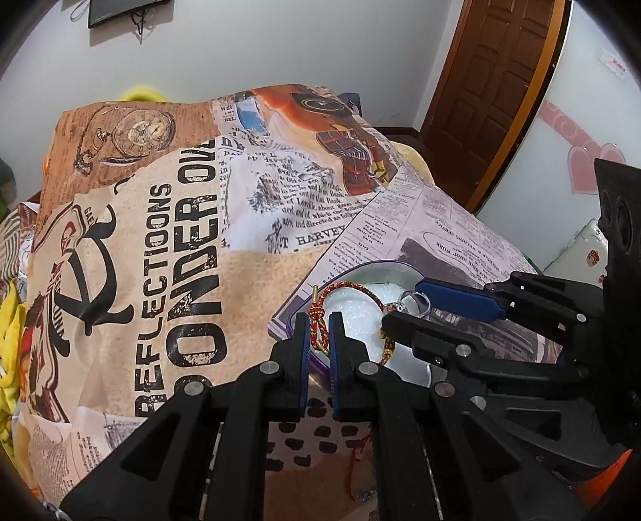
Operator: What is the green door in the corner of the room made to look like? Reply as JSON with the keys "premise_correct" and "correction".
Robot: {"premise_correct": false, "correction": "The door in the corner is brown, not green."}
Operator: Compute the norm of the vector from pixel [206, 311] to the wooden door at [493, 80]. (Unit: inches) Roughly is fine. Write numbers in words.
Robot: Eighty inches
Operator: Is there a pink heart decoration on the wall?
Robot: Yes, there are pink hearts on the wall to the right of the door.
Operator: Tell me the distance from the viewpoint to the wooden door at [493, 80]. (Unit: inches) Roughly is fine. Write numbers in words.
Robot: Forty-two inches
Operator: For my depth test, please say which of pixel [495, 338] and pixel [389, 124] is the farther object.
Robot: Pixel [389, 124]
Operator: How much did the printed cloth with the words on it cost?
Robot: The photo can't show what the cloth cost, so I can't tell.
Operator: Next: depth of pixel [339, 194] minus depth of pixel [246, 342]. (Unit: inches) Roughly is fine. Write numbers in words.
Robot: Five inches
